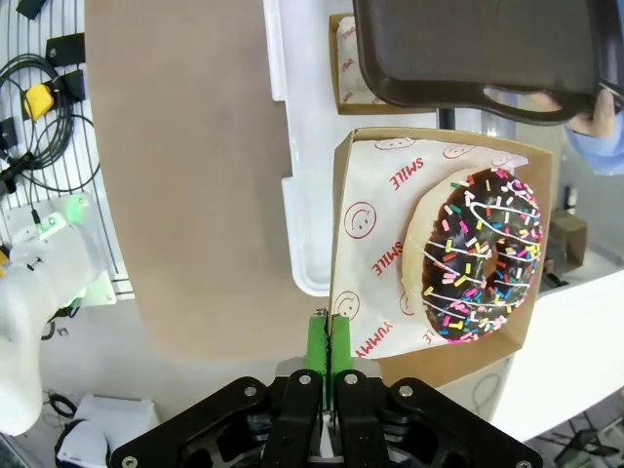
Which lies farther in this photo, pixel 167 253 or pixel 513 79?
pixel 167 253

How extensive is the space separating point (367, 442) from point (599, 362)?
1204 millimetres

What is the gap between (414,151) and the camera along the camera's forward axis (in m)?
0.163

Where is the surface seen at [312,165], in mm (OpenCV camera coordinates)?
(-1, -102, 462)

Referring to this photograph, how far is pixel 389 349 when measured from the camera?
203mm

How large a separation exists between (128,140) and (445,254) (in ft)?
1.426

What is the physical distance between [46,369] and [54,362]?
0.116m

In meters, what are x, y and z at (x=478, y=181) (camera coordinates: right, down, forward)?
(0.081, -0.029, 0.158)

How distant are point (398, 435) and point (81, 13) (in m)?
0.739

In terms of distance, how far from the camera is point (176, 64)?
0.395 meters

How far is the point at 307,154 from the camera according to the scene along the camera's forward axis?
0.455m

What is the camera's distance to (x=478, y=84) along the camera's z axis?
23.3 cm

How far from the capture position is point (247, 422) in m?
0.098

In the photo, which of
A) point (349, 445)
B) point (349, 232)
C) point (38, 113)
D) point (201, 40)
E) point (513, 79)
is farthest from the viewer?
point (38, 113)

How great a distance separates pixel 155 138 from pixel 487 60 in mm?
400

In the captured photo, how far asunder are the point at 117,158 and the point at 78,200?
23.1 centimetres

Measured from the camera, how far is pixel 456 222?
6.03 inches

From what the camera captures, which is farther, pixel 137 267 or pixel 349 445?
pixel 137 267

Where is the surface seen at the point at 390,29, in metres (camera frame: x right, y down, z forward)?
(0.054, -0.149, 0.213)

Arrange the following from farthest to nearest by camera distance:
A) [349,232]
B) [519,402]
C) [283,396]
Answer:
[519,402]
[349,232]
[283,396]

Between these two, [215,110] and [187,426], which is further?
[215,110]

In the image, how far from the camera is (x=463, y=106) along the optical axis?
216mm

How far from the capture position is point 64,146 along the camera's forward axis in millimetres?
531
